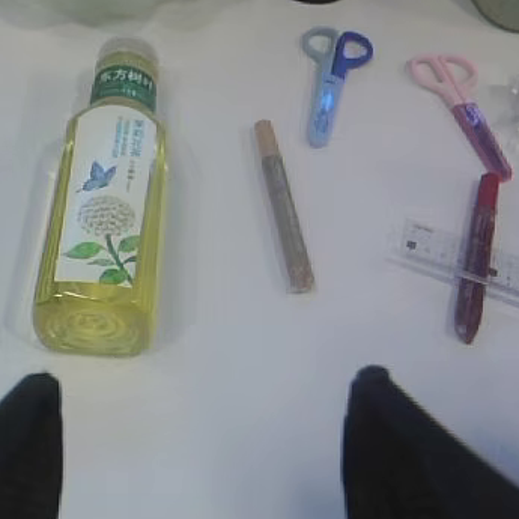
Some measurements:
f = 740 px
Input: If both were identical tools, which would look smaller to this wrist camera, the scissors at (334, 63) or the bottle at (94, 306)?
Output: The scissors
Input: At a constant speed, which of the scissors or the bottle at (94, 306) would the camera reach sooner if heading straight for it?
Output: The bottle
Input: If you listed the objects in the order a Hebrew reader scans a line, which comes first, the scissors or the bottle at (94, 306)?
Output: The scissors
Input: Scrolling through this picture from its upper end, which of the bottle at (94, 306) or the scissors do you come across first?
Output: The scissors
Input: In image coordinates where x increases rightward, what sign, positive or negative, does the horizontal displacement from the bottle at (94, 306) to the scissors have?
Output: Positive
